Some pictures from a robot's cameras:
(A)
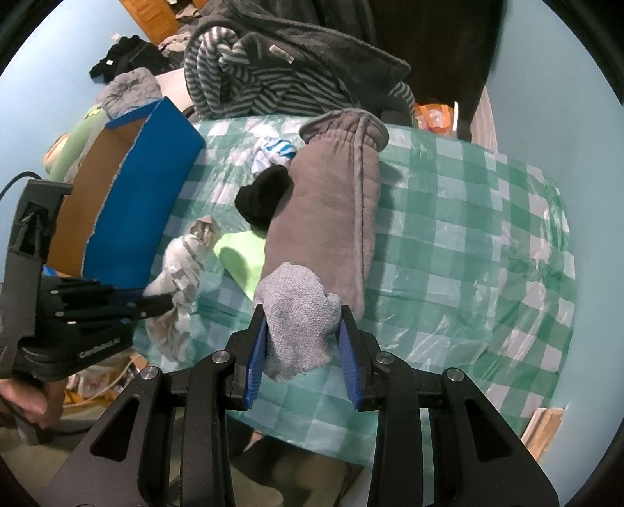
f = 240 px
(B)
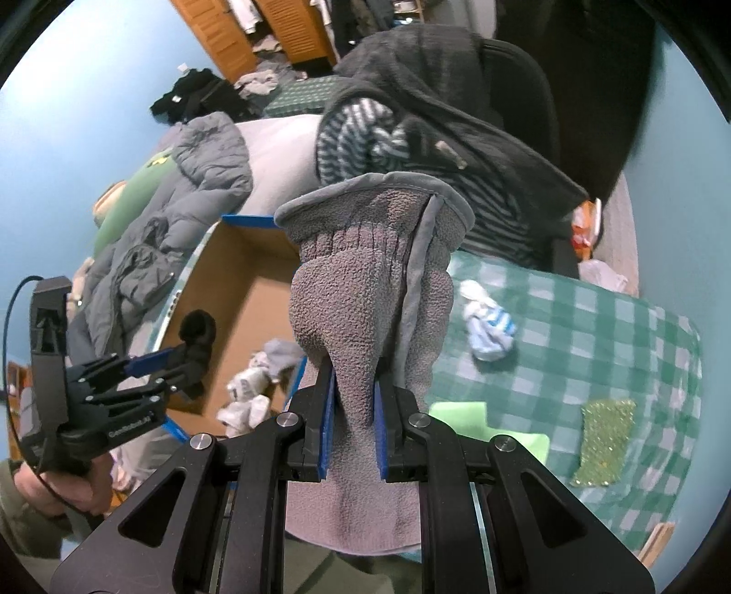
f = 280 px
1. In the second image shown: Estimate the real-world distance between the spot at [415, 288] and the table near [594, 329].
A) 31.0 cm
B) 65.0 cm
A)
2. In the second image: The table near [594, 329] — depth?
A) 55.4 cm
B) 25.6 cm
B)
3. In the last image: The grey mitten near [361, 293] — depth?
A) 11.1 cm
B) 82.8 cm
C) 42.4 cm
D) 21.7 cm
A)
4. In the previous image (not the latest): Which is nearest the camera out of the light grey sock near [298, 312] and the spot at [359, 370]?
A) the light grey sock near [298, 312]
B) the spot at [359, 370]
B)
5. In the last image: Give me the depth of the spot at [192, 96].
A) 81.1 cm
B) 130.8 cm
B)
